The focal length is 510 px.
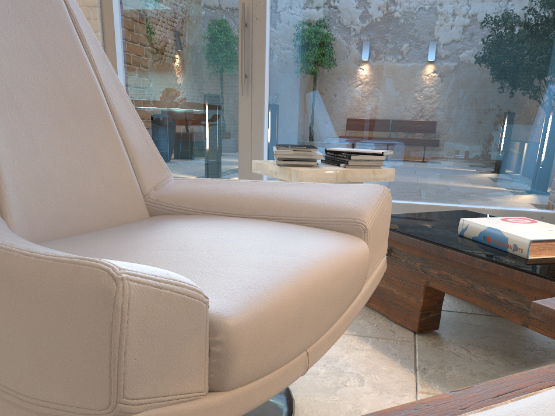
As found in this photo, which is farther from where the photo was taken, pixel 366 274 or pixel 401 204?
pixel 401 204

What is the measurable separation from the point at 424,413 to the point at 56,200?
3.31 feet

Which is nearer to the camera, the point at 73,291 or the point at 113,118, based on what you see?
the point at 73,291

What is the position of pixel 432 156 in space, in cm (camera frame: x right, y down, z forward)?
(96, -31, 323)

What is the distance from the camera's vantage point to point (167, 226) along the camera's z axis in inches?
50.0

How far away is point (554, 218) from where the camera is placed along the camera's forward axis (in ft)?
10.0

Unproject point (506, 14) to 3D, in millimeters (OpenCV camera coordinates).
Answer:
(1273, -1051, 3042)

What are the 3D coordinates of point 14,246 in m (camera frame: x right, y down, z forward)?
(-0.35, 0.05, 0.69)

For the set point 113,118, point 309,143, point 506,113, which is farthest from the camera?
point 309,143

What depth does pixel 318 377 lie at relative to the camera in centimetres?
138

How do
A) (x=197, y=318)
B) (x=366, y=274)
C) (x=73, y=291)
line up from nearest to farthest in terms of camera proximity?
(x=73, y=291), (x=197, y=318), (x=366, y=274)

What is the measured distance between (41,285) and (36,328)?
0.19ft

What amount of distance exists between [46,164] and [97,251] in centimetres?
34

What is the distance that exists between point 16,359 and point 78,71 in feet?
3.08

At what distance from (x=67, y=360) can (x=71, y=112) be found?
2.94 ft

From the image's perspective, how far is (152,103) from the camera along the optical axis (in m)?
3.62

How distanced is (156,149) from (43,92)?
34cm

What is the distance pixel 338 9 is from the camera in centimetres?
326

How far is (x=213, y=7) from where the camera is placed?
3.43 meters

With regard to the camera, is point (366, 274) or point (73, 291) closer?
point (73, 291)

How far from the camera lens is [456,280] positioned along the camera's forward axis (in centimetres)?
155

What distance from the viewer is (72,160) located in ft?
4.31

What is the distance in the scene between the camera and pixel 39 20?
136 centimetres
